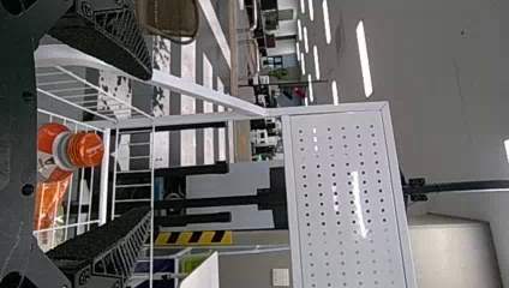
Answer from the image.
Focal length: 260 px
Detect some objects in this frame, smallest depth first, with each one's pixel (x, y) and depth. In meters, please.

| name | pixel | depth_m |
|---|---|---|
| orange bottle | [60, 151] | 0.264 |
| white perforated metal panel | [347, 215] | 0.432 |
| black metal stand | [274, 198] | 1.356 |
| brown chair | [178, 22] | 1.732 |

